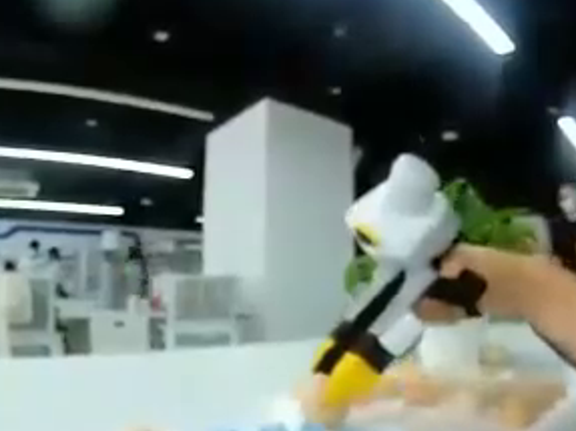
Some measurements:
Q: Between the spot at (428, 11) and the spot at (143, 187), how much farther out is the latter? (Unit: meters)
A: 2.78 meters
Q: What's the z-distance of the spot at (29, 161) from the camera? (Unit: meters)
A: 4.80 meters
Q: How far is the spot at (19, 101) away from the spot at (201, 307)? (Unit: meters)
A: 2.78 meters
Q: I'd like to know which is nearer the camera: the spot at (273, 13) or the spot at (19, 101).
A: The spot at (273, 13)
